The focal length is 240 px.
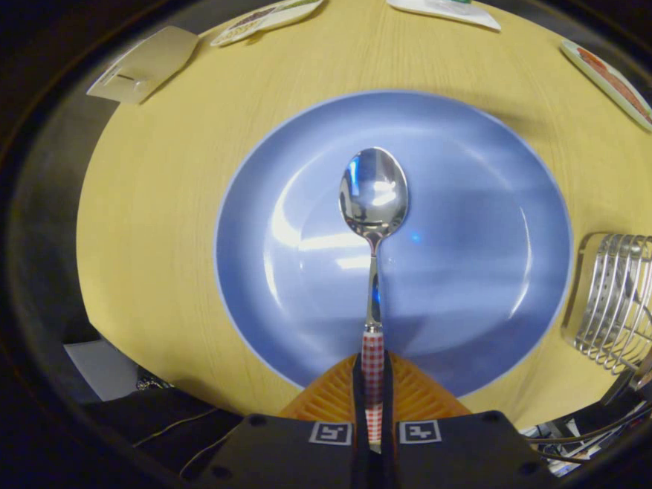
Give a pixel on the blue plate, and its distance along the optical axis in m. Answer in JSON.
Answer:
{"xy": [489, 207], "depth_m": 0.115}

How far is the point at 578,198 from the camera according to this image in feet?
0.33

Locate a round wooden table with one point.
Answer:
[155,207]

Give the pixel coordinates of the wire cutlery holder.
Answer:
(627,301)

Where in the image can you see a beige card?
(143,62)

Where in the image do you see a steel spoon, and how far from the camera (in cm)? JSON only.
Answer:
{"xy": [373, 207], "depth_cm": 12.9}

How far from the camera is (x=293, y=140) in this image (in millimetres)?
131

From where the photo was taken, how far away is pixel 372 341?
11.2cm

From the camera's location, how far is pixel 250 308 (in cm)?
13.9

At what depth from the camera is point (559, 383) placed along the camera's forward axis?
93mm

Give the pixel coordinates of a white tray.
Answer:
(441, 7)

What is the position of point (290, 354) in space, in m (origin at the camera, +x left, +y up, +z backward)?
(0.025, -0.076, -0.135)

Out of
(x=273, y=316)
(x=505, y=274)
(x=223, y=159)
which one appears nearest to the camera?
(x=505, y=274)

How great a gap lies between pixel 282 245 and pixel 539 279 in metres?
0.15

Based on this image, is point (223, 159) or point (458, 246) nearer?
point (458, 246)

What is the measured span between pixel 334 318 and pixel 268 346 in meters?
0.05

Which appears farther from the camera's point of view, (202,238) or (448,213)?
(202,238)

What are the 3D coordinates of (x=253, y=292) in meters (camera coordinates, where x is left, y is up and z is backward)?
(0.045, -0.032, -0.143)

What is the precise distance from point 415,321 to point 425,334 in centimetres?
1.1

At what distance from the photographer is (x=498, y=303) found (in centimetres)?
11.1

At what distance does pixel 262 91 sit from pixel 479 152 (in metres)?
0.18

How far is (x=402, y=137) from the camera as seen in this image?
0.13 meters

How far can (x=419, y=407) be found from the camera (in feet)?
0.23
